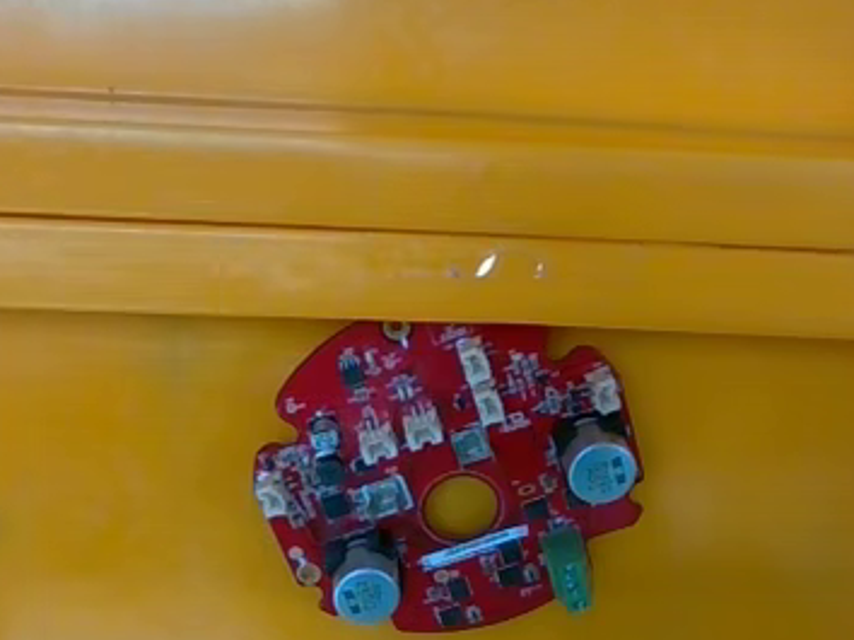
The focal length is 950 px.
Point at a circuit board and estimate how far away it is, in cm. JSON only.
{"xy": [370, 426], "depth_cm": 22.2}
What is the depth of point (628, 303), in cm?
16.4
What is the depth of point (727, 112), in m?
0.218
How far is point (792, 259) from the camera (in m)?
0.164
